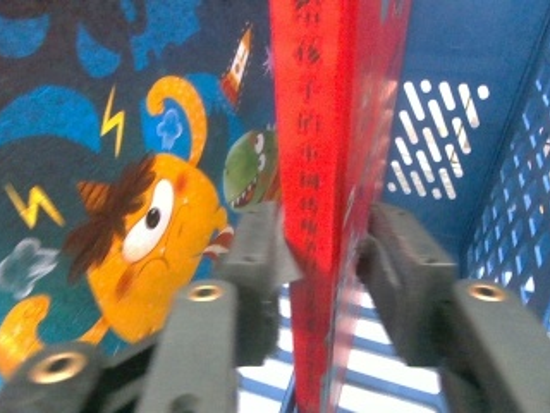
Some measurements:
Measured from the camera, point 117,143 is 12.9 cm away.
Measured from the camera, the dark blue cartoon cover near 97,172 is 12.4 cm away.
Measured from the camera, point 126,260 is 14.2 cm away.
